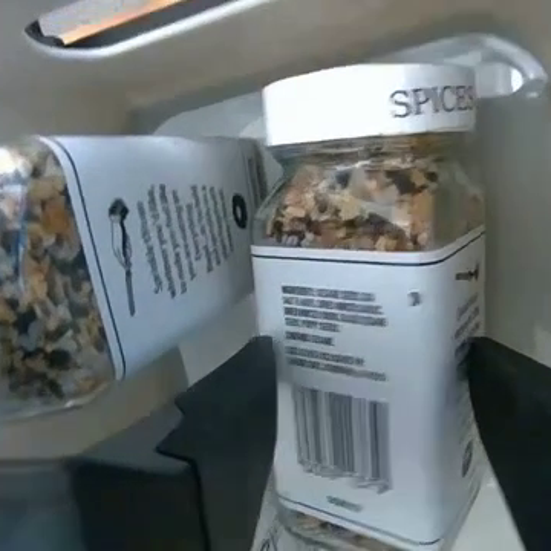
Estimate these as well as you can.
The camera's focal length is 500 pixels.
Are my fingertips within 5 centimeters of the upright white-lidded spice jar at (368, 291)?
yes
